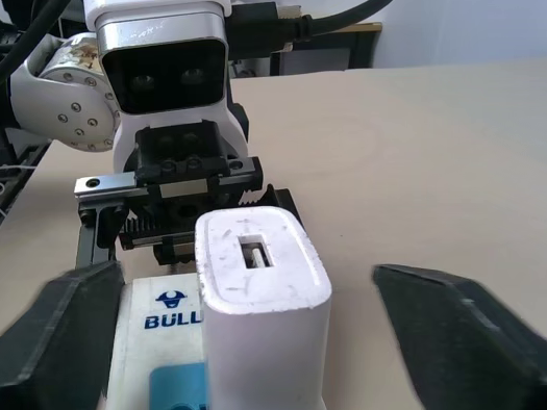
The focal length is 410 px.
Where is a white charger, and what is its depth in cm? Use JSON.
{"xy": [260, 317], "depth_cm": 7.5}
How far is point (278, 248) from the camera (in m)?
0.093
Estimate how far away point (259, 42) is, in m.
0.155
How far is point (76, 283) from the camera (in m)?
0.077
